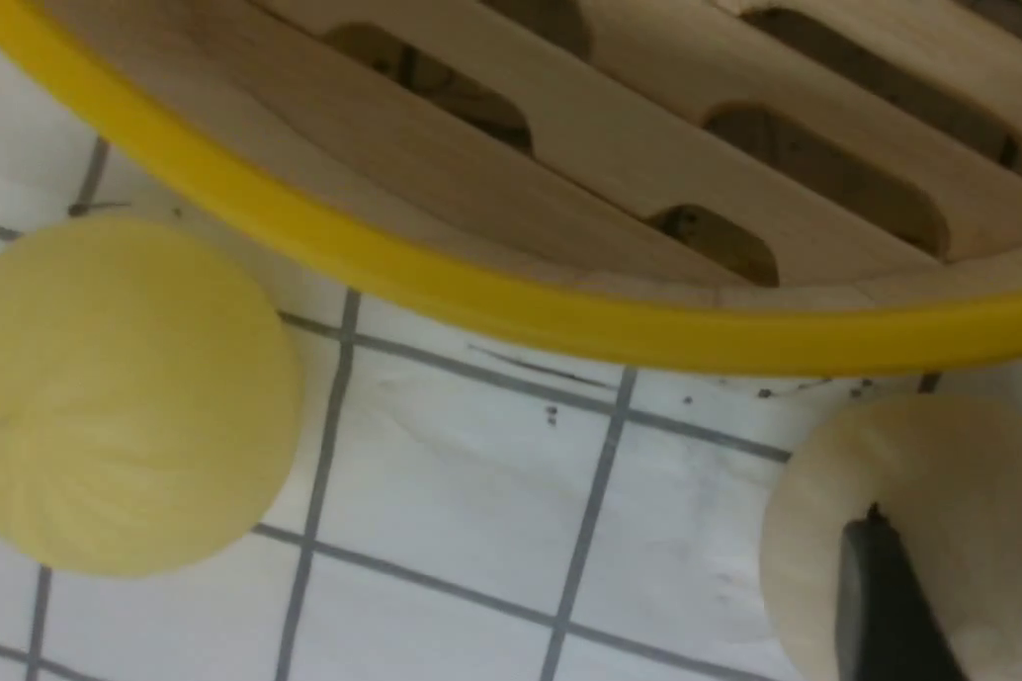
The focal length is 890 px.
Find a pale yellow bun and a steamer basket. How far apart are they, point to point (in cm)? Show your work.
Pale yellow bun: pixel (127, 395), depth ≈ 12.3 cm
Steamer basket: pixel (582, 330), depth ≈ 8.8 cm
Difference across the image ≈ 6.5 cm
Depth difference = 12.3 - 8.8 = 3.5 cm
Straight-line distance = √(difference across the image² + depth difference²) = √(6.5² + 3.5²) = 7.4 cm
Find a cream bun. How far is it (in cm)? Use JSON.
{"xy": [977, 475], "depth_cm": 11.9}
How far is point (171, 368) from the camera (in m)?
0.126
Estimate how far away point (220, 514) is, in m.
0.129
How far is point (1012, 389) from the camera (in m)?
0.145
